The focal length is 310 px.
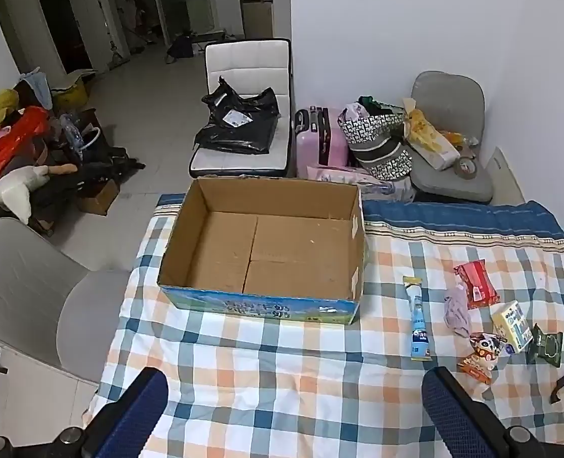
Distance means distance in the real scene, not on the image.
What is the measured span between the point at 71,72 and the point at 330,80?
350.1cm

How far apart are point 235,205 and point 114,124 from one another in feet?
8.524

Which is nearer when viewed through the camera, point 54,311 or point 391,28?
point 54,311

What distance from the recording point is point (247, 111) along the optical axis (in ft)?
4.619

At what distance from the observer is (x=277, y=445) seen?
397 mm

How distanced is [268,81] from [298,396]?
1.351 meters

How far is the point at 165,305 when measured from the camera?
1.873 ft

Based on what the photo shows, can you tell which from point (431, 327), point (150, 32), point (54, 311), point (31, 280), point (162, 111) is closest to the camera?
point (431, 327)

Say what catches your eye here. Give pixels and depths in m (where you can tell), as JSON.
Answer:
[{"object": "crumpled lilac cloth", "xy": [458, 311], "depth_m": 0.520}, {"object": "red packet", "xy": [476, 283], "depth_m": 0.548}, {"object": "small black clip", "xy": [561, 384]}, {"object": "panda snack bag", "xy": [483, 351], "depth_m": 0.449}, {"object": "pink suitcase", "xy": [317, 143], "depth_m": 1.327}, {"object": "blue-and-yellow tube pack", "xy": [417, 318], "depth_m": 0.518}]

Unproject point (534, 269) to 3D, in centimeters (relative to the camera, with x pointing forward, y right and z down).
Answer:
(55.5, 60.4, 7.0)

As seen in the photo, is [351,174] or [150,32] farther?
[150,32]

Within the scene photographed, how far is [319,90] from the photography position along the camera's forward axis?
4.674 feet

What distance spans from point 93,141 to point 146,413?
7.758ft

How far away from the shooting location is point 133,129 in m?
2.426

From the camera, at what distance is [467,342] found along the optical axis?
1.620 feet

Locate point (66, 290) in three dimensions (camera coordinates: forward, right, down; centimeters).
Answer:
(94.1, -81.7, 19.4)

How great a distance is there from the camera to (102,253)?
5.293 ft

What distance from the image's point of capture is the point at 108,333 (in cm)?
85.6
